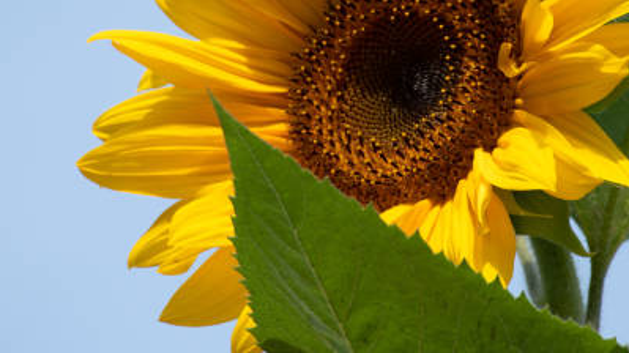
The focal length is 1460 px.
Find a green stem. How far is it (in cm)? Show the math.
Position in the image: (558, 279)
Edge pixels: (539, 237), (574, 320)
Size in pixels = √((574 - 539)² + (320 - 237)²) = 90 px
Real size ≈ 3.7 cm
Distance = focal length · real size / size in pixels = 1460 · 3.7 / 90 = 60.0 cm
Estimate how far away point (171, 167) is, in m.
0.65
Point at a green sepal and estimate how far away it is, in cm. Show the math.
Position in the image: (543, 218)
Edge pixels: (498, 191), (588, 251)
Size in pixels = √((588 - 498)² + (251 - 191)²) = 108 px
Real size ≈ 4.2 cm
Distance = focal length · real size / size in pixels = 1460 · 4.2 / 108 = 56.8 cm
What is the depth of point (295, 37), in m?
0.70
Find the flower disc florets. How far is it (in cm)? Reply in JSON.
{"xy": [402, 82], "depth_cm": 70.3}
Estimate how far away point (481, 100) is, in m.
0.63
